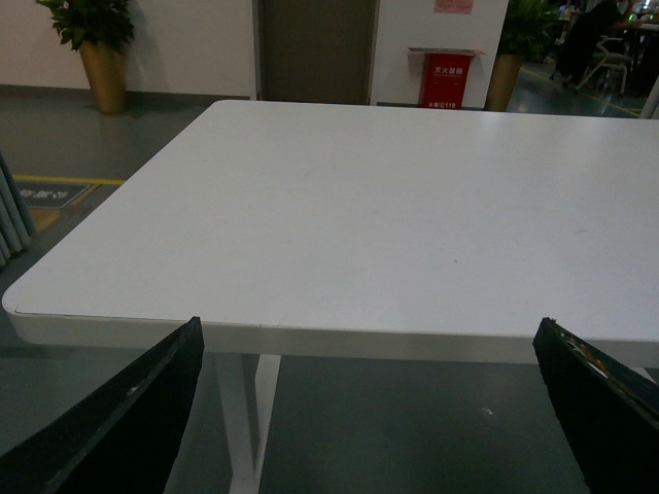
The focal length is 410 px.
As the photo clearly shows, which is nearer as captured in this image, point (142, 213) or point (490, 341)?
point (490, 341)

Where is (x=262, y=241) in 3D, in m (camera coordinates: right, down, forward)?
(-0.058, -0.010, 0.352)

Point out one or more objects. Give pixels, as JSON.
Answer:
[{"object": "red bin", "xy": [446, 79]}]

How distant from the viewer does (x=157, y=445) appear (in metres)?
0.080

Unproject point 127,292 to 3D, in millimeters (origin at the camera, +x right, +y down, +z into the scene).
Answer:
(-142, 28, 287)

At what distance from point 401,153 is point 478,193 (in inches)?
5.74

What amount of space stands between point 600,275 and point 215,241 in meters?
0.316

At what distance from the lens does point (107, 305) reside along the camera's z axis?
0.900 ft

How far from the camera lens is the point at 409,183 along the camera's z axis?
1.552 feet

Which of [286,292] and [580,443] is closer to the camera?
[580,443]

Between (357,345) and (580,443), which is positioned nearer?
(580,443)

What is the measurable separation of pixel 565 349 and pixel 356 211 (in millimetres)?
324

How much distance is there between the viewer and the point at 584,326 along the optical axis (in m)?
0.272

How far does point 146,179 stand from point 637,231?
20.16 inches

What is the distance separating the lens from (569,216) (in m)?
0.414

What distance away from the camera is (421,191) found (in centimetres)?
45.4

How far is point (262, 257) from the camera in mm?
329

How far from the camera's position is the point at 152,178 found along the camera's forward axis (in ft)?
1.517
